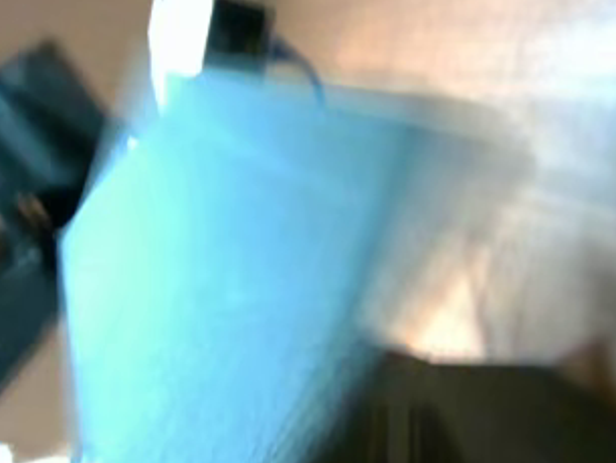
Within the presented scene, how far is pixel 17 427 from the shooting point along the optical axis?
0.94 meters

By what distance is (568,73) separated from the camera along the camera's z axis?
0.35 metres

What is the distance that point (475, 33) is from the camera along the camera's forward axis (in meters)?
0.44

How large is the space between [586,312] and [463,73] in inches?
7.69

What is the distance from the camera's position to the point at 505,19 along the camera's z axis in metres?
0.41

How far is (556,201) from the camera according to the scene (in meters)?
0.35

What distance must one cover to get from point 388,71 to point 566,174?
0.763 ft

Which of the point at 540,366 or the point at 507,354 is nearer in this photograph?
the point at 540,366

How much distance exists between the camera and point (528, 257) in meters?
0.37

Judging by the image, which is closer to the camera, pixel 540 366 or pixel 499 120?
pixel 540 366

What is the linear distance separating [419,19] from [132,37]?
0.52 m

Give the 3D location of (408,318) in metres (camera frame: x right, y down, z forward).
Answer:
(0.076, 0.064, 0.485)

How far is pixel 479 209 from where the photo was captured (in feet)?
1.37

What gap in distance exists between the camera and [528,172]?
0.38 m

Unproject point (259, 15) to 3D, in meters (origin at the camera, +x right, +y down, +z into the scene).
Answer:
(-0.022, -0.102, 0.310)

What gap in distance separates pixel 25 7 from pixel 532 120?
0.72 meters

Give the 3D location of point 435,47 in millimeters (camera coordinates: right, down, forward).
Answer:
(97, -139, 481)

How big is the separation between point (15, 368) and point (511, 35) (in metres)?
0.34

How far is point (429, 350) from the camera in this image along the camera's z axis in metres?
0.46

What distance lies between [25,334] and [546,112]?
302 mm
